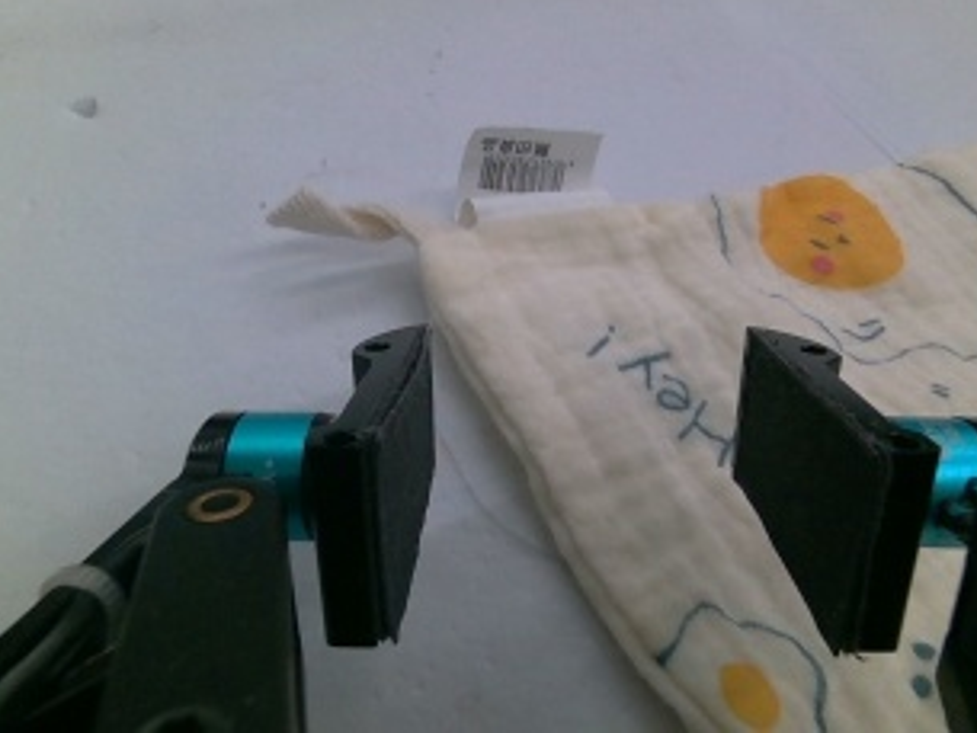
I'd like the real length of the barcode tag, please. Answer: 3.1 centimeters.
